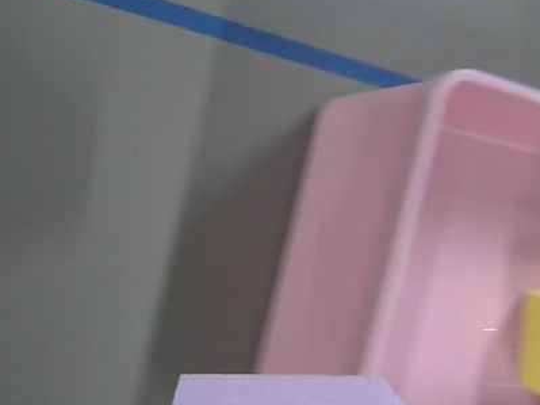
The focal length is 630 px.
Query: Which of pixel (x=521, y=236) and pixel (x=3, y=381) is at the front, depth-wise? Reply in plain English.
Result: Looks like pixel (x=3, y=381).
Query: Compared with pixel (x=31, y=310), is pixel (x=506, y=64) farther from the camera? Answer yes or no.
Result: yes
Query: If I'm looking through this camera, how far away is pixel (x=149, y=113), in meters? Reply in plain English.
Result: 0.289m or so.
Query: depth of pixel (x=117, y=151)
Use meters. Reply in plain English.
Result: Close to 0.286m.
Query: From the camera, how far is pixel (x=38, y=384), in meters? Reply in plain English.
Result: 0.289m, roughly.
